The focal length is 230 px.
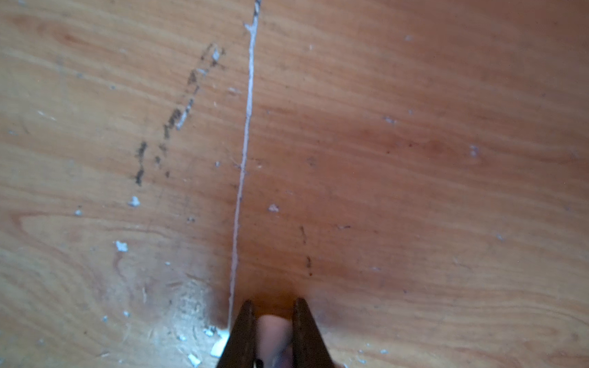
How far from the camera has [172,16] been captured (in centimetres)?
8.0

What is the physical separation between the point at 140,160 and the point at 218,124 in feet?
0.11

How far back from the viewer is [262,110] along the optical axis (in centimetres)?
8.8

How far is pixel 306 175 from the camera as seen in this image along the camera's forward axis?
0.306 ft

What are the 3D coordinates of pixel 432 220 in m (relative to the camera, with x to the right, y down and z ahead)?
(0.057, 0.014, 0.102)

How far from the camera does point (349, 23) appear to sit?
88 millimetres

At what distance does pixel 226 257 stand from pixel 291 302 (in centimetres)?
3.3

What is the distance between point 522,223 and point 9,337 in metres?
0.22

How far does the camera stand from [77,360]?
9.2 cm

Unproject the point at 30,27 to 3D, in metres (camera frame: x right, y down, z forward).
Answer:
(-0.095, -0.053, 0.074)

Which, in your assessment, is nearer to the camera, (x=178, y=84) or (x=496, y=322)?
(x=178, y=84)

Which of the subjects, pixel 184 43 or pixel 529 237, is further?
pixel 529 237

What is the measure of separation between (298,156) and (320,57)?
0.04m

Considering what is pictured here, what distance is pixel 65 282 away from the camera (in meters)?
0.09

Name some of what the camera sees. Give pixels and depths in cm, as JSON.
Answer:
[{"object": "pale lavender earbud", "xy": [273, 331], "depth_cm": 9.4}]

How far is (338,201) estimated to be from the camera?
9.6cm

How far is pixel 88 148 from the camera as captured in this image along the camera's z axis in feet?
0.27
